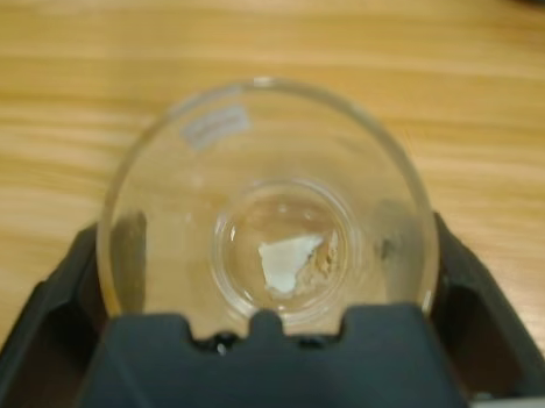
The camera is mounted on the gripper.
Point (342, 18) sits 164 millimeters from the camera.
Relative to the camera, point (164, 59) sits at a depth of 174 millimeters.
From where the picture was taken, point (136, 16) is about 178 millimeters away.
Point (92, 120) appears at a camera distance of 176 millimeters.
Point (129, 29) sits 178 millimeters from the camera.
